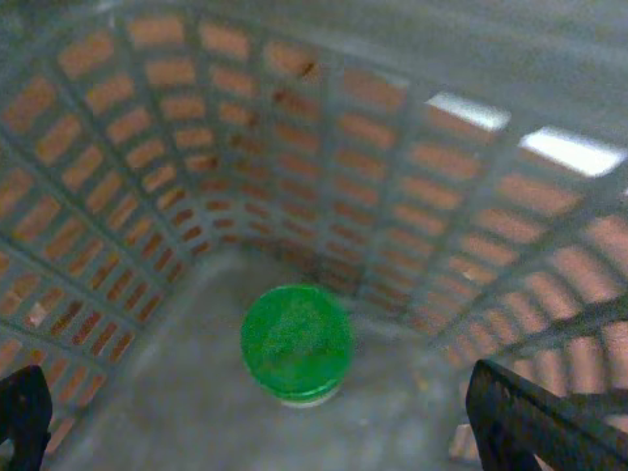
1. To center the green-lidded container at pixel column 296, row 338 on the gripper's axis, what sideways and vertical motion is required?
right 2.1cm, down 9.4cm
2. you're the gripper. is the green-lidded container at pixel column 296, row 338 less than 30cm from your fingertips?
yes
